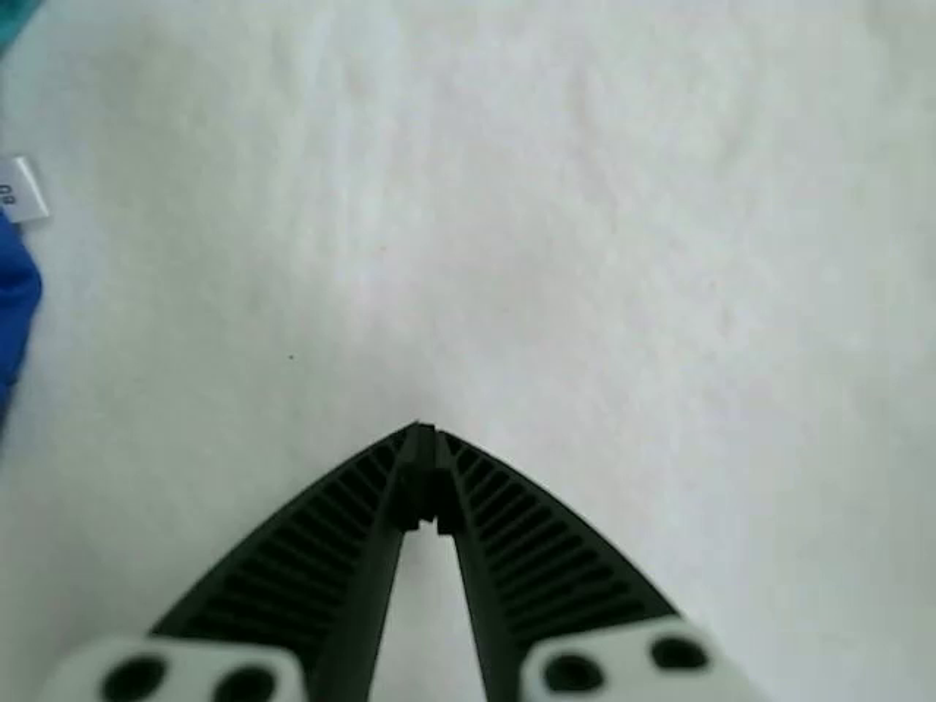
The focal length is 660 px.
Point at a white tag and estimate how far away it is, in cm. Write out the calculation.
Position in the image: (19, 190)
Opposite edges: (7, 155), (29, 221)
Span in pixels = √((29 − 7)² + (221 − 155)²) = 70 px
True span ≈ 1.5 cm
Depth = focal length × true span ÷ span in pixels = 660 × 1.5 ÷ 70 = 14.1 cm
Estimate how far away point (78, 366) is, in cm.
15.0
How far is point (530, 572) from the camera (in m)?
0.091
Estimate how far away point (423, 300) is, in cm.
13.9
